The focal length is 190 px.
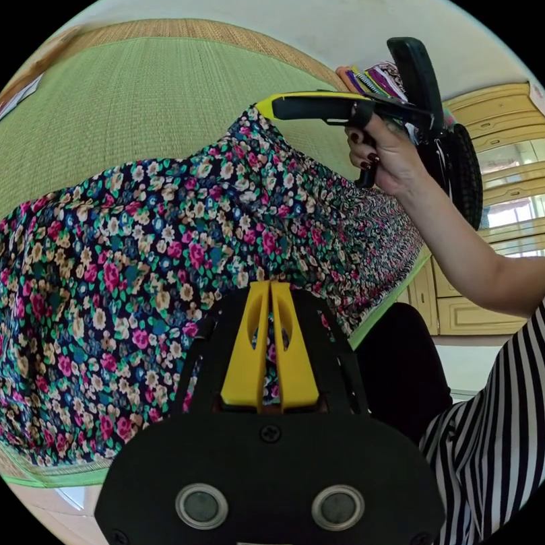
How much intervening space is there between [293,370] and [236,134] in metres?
0.18

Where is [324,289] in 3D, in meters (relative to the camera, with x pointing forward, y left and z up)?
(0.208, -0.058, -0.018)

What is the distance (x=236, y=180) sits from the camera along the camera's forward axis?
0.15m

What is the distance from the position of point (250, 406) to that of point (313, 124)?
407mm

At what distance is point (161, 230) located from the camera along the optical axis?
0.410 ft

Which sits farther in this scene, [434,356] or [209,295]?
[434,356]

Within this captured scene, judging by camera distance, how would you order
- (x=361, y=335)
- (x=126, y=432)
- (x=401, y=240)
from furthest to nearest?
(x=401, y=240)
(x=361, y=335)
(x=126, y=432)

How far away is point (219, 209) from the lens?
0.15 m

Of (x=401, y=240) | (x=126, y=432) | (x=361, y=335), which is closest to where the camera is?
(x=126, y=432)

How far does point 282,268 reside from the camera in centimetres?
18.4

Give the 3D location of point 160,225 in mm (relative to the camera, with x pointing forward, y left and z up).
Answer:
(124, 82, 36)

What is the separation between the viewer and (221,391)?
6.0cm

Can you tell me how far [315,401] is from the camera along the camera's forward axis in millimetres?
57

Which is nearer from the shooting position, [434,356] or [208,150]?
[208,150]

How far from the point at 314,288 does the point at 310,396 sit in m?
0.15

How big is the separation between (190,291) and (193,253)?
2.9cm

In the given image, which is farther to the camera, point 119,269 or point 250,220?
point 250,220

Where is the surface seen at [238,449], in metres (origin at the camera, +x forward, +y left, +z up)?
(0.038, 0.010, -0.049)

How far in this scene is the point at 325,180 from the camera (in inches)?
9.76

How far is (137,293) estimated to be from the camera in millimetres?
113

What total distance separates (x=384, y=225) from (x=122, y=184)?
15.78 inches

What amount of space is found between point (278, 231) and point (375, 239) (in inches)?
8.10

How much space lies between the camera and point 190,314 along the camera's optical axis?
0.13m
